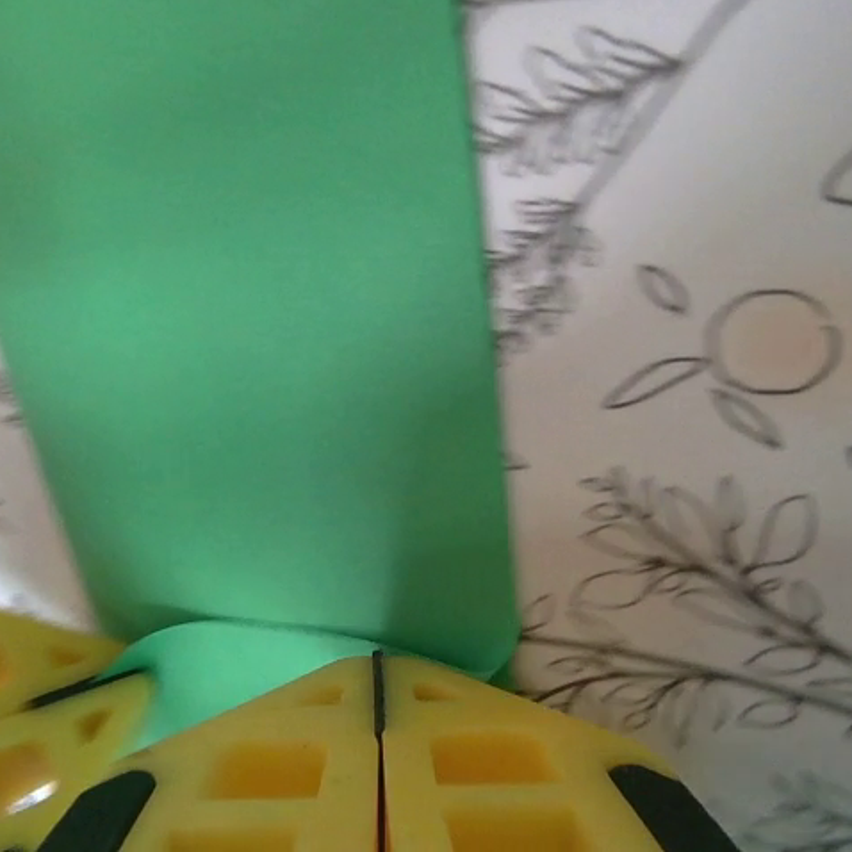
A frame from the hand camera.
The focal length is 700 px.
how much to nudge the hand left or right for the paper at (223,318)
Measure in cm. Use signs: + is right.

-2.0

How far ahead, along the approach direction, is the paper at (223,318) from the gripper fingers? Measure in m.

0.019

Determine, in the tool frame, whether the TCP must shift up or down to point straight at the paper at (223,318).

up

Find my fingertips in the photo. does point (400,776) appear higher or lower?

lower

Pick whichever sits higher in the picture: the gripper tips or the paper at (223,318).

the paper at (223,318)

